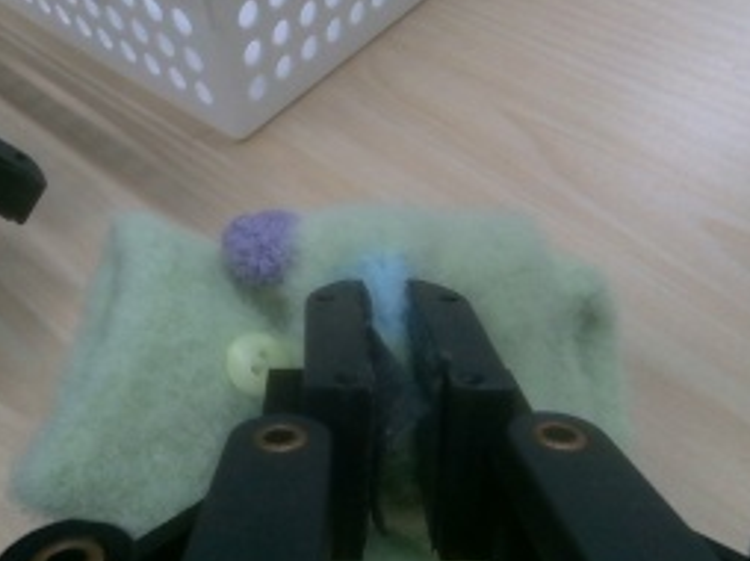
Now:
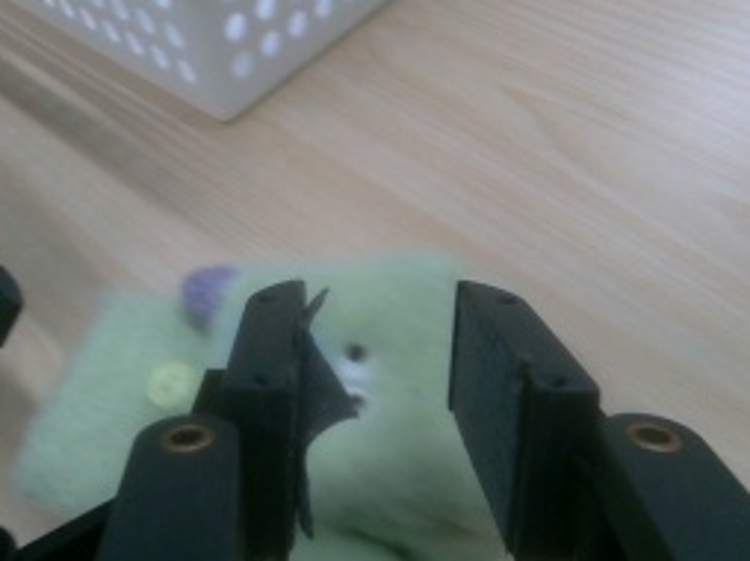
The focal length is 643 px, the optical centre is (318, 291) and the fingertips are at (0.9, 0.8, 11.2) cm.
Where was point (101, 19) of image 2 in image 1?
[119, 40]
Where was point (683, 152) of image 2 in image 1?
[672, 175]
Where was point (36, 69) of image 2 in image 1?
[52, 85]
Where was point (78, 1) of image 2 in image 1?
[96, 22]
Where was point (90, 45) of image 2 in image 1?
[104, 63]
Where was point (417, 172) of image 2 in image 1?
[423, 191]
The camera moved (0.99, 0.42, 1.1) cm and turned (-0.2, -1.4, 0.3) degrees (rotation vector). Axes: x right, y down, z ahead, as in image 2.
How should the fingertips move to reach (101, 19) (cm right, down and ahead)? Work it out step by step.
Same point in image 1: (119, 40)
Lens distortion: small
With the camera's turn undone = (119, 40) rotated by (0.2, 1.4, -0.3) degrees = (135, 40)
Shift in x = 135 - 101 = 34 px
Pixels from centre = 135 - 318 = -183 px
Depth = (focal length × move right - pixels from centre × move ahead) / shift = (643 × 0.99 - (-183) × 1.1) / 34 = (636.57 - (-201.3)) / 34 = 837.87 / 34 = 24.6 cm
Right of the camera = (x - centre x) × depth / focal length = (101 - 318) × 24.6 / 643 = -8.3 cm
Down from the camera = (y - centre y) × depth / focal length = (19 - 291) × 24.6 / 643 = -10.4 cm
Offset = (right, down, depth) - fingertips = (-8.3, -10.4, 24.6) - (0.9, 0.8, 11.2) = (-9.2, -11.2, 13.4) cm
Between the fingers? no
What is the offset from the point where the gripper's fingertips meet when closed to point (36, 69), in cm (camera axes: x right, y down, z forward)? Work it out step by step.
Same point in image 1: (52, 85)
Lens distortion: small
With the camera's turn undone = (52, 85) rotated by (0.2, 1.4, -0.3) degrees = (69, 86)
Shift in x = 69 - 36 = 33 px
Pixels from centre = 69 - 318 = -249 px
Depth = (focal length × move right - pixels from centre × move ahead) / shift = (643 × 0.99 - (-249) × 1.1) / 33 = (636.57 - (-273.9)) / 33 = 910.47 / 33 = 27.6 cm
Right of the camera = (x - centre x) × depth / focal length = (36 - 318) × 27.6 / 643 = -12.1 cm
Down from the camera = (y - centre y) × depth / focal length = (69 - 291) × 27.6 / 643 = -9.5 cm
Offset = (right, down, depth) - fingertips = (-12.1, -9.5, 27.6) - (0.9, 0.8, 11.2) = (-13.0, -10.3, 16.4) cm
Between the fingers? no
